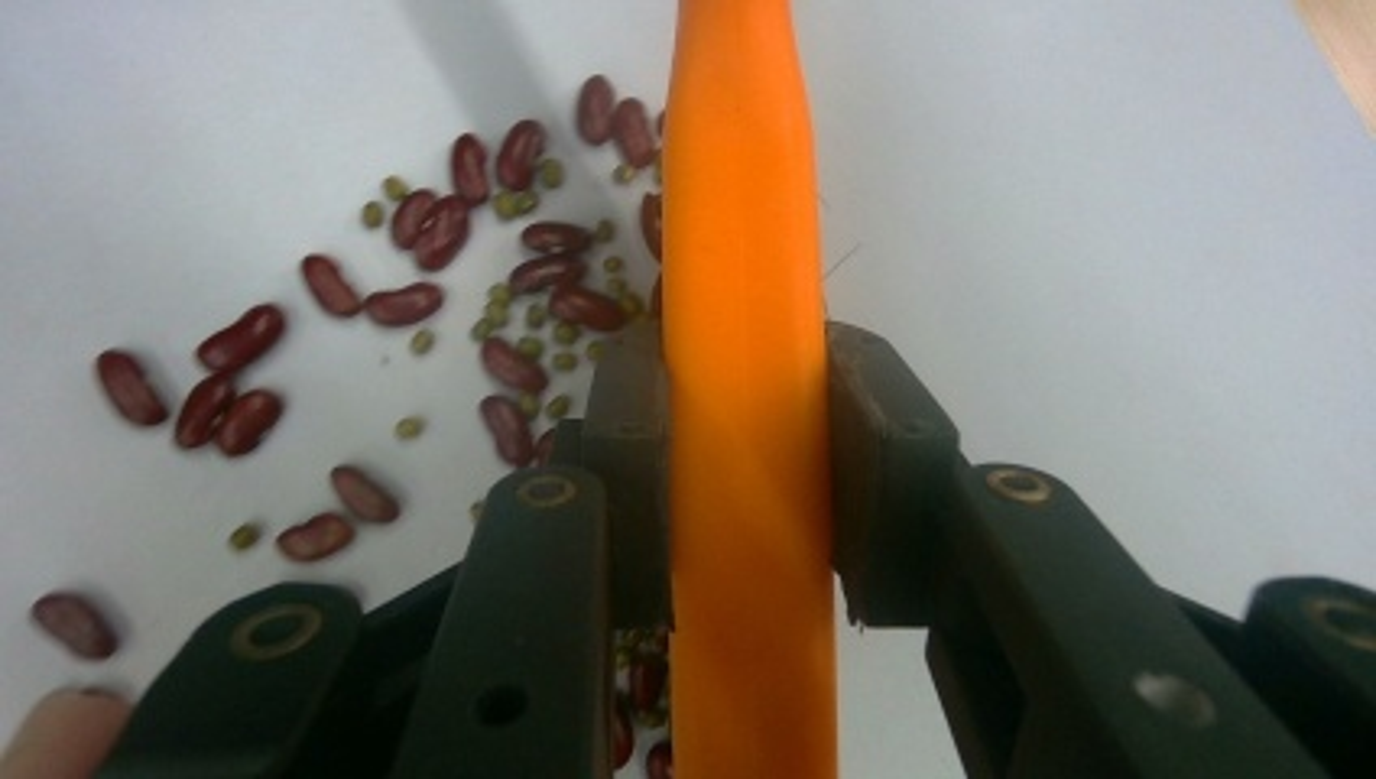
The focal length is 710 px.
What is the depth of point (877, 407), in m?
0.077
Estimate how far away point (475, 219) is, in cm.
15.4
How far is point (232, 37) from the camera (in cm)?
14.6
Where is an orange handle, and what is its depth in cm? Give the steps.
Position in the image: (741, 254)
Edge pixels: (672, 391), (824, 387)
Size in pixels = sqrt((824 - 672)**2 + (391 - 387)**2) = 152 px
Actual size ~ 1.8 cm
Distance = focal length * actual size / size in pixels = 710 * 1.8 / 152 = 8.4 cm
